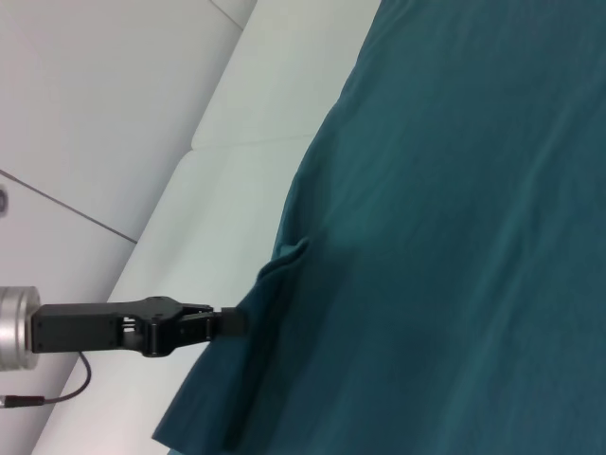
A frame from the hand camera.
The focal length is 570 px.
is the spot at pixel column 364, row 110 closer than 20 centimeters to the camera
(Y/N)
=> N
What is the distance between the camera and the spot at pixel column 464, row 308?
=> From the lens, the spot at pixel column 464, row 308 is about 39.1 centimeters away.
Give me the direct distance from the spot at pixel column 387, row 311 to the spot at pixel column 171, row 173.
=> The direct distance between the spot at pixel column 387, row 311 and the spot at pixel column 171, row 173 works out to 52.2 centimeters.
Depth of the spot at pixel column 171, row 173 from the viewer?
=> From the lens, the spot at pixel column 171, row 173 is about 86.2 centimeters away.
